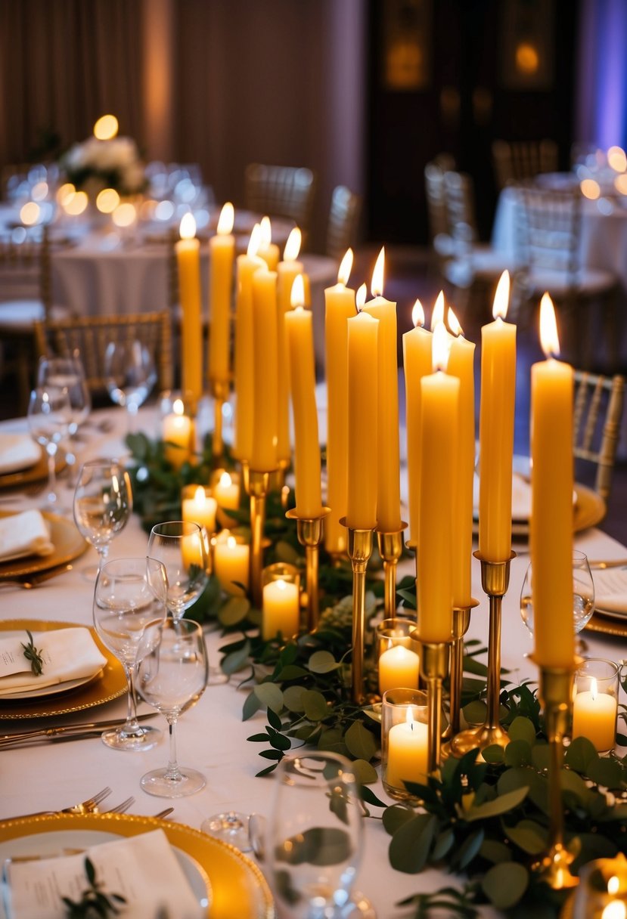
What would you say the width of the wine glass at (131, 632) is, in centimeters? Approx. 6.6 centimeters.
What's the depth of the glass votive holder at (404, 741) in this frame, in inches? Approx. 66.6 inches.
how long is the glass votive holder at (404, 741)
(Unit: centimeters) Approx. 11.2 centimeters.
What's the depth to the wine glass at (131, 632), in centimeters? Approx. 183.5 centimeters.
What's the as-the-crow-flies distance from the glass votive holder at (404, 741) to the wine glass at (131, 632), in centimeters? Approx. 33.4 centimeters.
